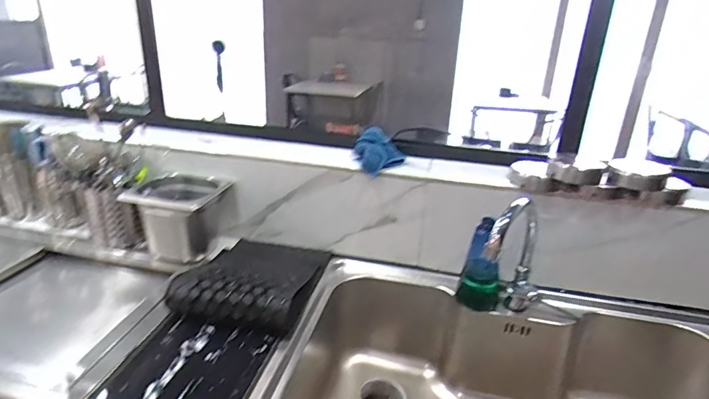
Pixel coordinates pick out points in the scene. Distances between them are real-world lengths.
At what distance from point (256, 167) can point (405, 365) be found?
1.777 ft

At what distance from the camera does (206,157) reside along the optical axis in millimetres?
993

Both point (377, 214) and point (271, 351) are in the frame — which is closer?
point (271, 351)

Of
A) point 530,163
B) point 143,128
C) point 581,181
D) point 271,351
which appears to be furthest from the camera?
point 143,128

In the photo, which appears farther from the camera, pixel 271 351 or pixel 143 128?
pixel 143 128

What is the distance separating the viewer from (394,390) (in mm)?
821

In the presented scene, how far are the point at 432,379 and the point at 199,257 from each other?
55.7 centimetres

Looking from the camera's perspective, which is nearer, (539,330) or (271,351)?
(271,351)

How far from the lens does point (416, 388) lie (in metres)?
0.964

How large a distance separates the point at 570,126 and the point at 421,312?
0.479 meters

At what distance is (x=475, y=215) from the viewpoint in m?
0.890

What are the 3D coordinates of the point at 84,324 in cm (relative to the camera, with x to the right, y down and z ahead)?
(-48.2, 22.4, 80.6)

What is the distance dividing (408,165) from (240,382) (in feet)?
1.730

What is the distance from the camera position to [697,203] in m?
0.937

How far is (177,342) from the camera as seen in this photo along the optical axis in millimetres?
737

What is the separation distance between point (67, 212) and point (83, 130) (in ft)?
0.676

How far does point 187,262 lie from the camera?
95.5 centimetres

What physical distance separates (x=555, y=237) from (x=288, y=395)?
0.659m

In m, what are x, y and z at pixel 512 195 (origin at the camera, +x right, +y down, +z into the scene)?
(0.299, -0.008, 0.854)

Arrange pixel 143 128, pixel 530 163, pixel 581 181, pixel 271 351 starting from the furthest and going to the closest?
pixel 143 128, pixel 530 163, pixel 581 181, pixel 271 351

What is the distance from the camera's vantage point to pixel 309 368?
100.1 centimetres

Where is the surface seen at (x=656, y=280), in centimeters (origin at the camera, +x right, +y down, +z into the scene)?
(63.3, 17.1, 94.5)

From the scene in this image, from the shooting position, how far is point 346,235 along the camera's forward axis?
0.983m
